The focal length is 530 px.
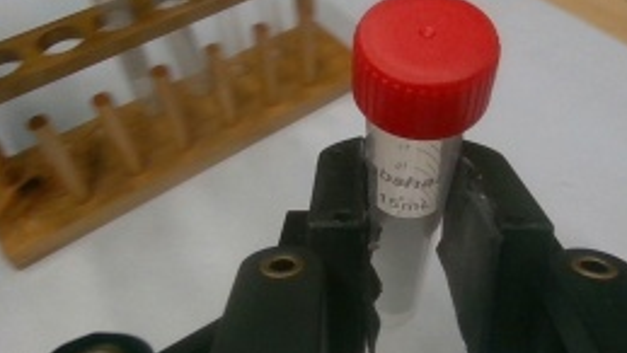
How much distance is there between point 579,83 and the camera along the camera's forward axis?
1.158 feet

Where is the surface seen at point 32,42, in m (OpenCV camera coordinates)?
(-0.138, -0.067, 0.268)

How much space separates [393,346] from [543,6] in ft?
1.029

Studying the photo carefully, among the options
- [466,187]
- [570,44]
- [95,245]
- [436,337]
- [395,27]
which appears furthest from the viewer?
[570,44]

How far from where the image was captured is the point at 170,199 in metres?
0.310

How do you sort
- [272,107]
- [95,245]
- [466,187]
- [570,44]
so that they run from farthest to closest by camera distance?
[570,44] → [272,107] → [95,245] → [466,187]

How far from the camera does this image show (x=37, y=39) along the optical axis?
0.884 feet

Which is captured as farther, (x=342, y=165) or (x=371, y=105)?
(x=342, y=165)

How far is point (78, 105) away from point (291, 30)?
0.502ft

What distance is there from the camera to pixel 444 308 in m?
0.259

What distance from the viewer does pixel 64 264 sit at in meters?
0.287

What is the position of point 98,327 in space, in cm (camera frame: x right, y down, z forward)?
(-10.3, 7.3, 26.4)

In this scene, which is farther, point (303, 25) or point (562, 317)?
point (303, 25)

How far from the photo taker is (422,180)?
81 mm

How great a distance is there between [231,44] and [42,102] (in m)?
0.139

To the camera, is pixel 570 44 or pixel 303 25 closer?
pixel 303 25

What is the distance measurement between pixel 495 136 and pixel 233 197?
0.166 meters

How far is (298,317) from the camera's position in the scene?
61 millimetres

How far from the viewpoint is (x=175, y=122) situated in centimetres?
29.4

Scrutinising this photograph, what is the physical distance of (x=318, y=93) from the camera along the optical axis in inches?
13.33

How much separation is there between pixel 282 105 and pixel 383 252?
243mm

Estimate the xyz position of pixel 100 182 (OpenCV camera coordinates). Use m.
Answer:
(-0.117, 0.003, 0.302)

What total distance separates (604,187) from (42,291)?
1.026 ft
